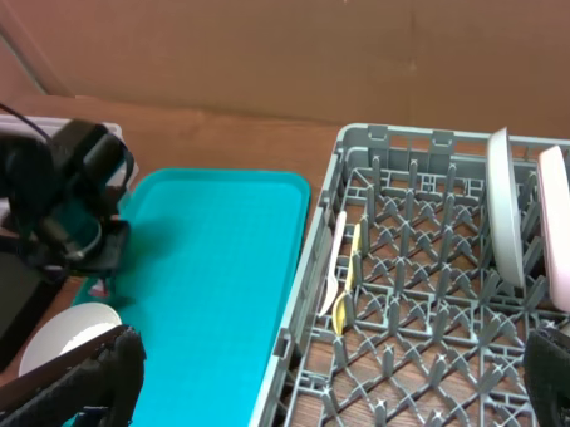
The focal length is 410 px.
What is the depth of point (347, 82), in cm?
69.6
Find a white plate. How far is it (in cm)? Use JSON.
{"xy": [502, 200], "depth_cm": 39.1}
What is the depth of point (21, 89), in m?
0.94
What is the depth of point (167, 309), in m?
0.56
